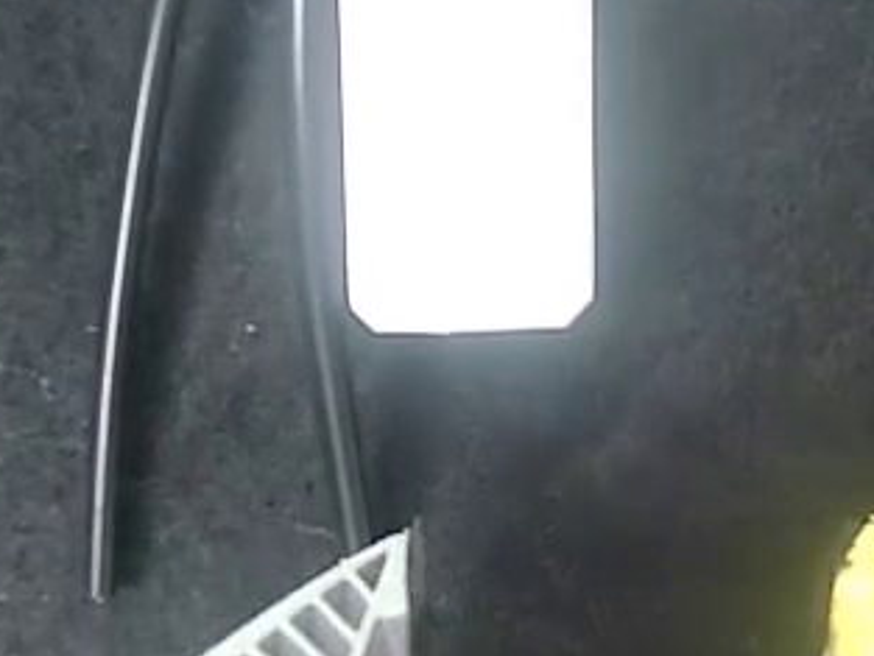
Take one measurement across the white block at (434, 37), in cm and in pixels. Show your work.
Actual size ≈ 2.1 cm
Endpoints: (339, 40), (590, 34)
Size in pixels = sqrt((590 - 339)^2 + (40 - 34)^2) = 251 px
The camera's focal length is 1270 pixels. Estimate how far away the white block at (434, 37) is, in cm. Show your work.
Distance from the camera = focal length * actual size / size in pixels = 1270 * 2.1 / 251 = 10.6 cm
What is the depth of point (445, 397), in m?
0.139
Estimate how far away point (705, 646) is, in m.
0.141
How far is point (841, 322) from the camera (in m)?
0.138
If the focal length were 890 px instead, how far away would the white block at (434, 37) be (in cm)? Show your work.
Distance from the camera = focal length * actual size / size in pixels = 890 * 2.1 / 251 = 7.4 cm
